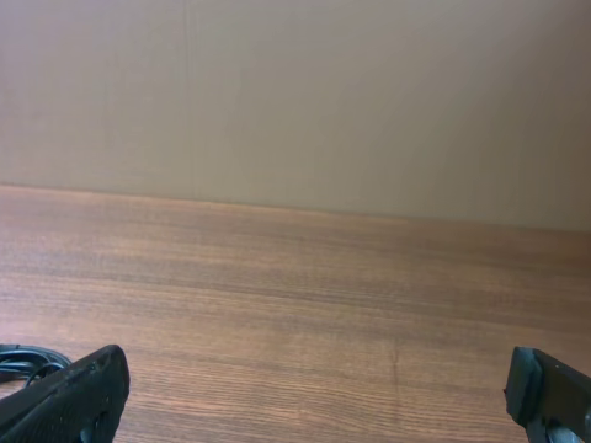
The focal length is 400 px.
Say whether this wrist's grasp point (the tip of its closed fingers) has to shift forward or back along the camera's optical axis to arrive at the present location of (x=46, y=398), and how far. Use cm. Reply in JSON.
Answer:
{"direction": "back", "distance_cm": 2.5}

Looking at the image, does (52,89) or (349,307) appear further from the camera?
(52,89)

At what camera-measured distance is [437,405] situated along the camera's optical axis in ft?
1.000

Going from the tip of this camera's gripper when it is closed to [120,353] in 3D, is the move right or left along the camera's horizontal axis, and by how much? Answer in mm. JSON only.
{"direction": "left", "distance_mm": 47}

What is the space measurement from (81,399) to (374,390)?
28.0cm

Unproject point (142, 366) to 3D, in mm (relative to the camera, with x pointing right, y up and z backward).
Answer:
(-125, -119, -338)

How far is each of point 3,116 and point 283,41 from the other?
444mm

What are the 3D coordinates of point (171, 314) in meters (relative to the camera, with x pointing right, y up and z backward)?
(-0.119, -0.090, -0.397)

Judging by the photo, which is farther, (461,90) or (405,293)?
(461,90)

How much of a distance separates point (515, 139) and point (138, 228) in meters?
0.548

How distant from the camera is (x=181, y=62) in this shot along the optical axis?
0.567 m

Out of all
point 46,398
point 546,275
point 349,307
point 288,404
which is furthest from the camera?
point 546,275

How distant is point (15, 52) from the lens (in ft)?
1.929

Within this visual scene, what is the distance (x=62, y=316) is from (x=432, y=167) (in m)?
0.501

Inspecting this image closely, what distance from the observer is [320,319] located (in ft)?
1.298

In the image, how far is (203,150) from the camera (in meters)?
0.619

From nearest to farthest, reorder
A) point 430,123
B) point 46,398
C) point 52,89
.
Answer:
point 46,398 < point 430,123 < point 52,89

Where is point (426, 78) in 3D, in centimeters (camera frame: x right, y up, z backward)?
(18.1, 19.8, -53.7)

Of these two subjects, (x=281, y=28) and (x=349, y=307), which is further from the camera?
(x=281, y=28)

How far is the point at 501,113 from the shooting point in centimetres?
54.4

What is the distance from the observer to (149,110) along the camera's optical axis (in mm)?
602

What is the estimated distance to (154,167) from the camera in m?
0.641

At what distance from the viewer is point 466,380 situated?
0.328m

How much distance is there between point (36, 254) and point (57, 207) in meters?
0.140

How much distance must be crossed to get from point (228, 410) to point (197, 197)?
410 millimetres

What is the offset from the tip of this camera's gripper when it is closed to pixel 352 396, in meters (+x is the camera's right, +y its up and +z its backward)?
(0.039, -0.104, -0.218)

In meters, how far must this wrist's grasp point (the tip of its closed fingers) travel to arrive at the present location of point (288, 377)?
0.252
